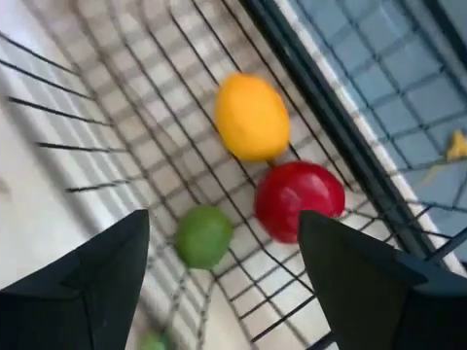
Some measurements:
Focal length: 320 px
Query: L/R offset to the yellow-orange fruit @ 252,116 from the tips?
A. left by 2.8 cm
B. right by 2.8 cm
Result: B. right by 2.8 cm
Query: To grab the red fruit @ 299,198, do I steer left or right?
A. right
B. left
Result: A. right
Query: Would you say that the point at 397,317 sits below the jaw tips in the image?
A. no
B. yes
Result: B. yes
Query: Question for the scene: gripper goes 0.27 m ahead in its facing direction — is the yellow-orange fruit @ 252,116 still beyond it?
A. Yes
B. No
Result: B. No
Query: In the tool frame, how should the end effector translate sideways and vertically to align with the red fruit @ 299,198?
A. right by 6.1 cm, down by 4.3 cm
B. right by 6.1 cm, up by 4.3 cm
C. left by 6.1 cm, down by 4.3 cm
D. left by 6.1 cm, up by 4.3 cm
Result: A. right by 6.1 cm, down by 4.3 cm
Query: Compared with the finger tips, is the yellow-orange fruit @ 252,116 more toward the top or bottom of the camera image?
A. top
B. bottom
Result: A. top
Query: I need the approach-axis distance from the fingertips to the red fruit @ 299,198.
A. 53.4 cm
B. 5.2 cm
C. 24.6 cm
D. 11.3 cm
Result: D. 11.3 cm
